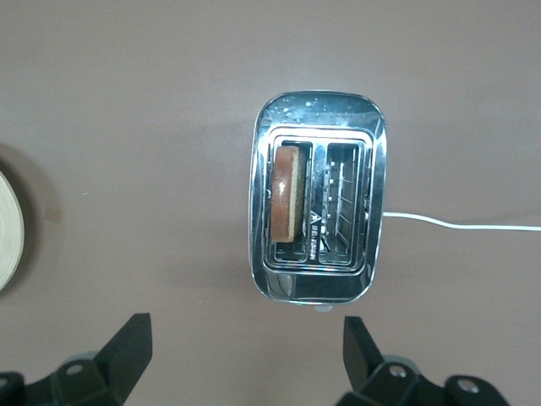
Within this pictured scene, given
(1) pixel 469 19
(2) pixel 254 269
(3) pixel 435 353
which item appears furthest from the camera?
(3) pixel 435 353

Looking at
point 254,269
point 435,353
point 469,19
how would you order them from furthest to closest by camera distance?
point 435,353
point 469,19
point 254,269

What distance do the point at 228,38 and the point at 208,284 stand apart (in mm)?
420

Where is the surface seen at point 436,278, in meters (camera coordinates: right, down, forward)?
(0.288, 0.130, 0.571)

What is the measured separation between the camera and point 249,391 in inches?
23.82

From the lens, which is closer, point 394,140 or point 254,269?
point 254,269

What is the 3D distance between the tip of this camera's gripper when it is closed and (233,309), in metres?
0.446

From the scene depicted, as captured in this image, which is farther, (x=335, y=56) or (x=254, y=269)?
(x=335, y=56)

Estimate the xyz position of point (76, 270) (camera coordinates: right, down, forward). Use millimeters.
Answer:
(-354, 119, 585)

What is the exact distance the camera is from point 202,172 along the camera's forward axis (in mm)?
560

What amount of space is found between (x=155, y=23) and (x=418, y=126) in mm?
468

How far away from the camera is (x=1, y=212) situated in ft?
1.769

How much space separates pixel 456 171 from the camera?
21.61 inches

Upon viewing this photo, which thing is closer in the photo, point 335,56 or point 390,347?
point 335,56

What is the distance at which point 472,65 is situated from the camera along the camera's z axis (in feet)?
1.735

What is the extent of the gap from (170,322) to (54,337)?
0.221m

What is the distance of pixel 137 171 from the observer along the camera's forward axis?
22.13 inches

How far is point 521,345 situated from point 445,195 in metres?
0.308

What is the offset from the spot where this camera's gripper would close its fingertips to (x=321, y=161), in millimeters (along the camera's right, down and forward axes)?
(66, -108, 206)

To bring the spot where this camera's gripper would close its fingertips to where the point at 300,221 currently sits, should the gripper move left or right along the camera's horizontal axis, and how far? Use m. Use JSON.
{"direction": "right", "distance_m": 0.043}

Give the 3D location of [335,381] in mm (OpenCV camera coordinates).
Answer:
(115, 325, 599)

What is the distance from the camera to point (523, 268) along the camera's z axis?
1.852 feet

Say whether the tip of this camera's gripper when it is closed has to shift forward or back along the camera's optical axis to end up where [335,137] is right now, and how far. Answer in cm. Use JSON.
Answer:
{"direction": "forward", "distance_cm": 20.1}

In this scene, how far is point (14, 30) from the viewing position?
0.541 metres

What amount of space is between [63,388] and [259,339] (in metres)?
0.533

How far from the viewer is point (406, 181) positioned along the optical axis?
0.553 metres

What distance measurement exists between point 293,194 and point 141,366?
9.39 inches
